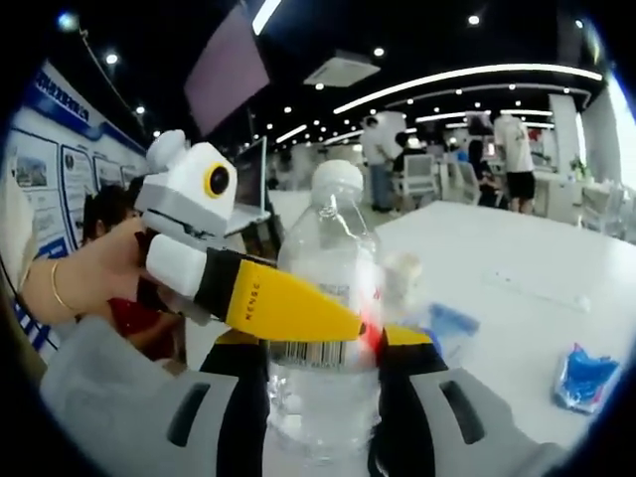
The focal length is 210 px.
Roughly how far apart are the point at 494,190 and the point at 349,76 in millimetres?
2726

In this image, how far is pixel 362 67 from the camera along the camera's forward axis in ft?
7.806

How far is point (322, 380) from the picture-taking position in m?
0.074

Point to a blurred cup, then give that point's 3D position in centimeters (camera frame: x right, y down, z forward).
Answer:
[400, 278], at (13.2, 7.4, 33.1)

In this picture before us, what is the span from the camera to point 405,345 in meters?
0.079

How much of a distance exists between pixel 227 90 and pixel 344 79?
3.163m

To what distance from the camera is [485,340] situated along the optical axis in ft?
0.704

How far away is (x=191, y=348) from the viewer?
0.303 metres

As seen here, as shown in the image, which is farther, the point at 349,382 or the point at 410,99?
the point at 410,99

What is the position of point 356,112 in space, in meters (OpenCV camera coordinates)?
(0.874, -3.142, 4.755)

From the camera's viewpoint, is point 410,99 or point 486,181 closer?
point 486,181

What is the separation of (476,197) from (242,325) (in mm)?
2609

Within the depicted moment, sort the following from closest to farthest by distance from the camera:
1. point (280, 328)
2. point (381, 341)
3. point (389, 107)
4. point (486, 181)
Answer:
point (280, 328) → point (381, 341) → point (486, 181) → point (389, 107)

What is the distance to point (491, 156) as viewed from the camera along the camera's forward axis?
6.530 feet

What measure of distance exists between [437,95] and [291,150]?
4.132 m

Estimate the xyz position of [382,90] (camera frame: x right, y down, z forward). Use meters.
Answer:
(1.301, -3.132, 3.694)

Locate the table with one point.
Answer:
(517,268)

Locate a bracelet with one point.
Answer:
(56, 285)

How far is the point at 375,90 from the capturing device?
3.789 metres

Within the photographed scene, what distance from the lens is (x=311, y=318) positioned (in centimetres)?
6.9
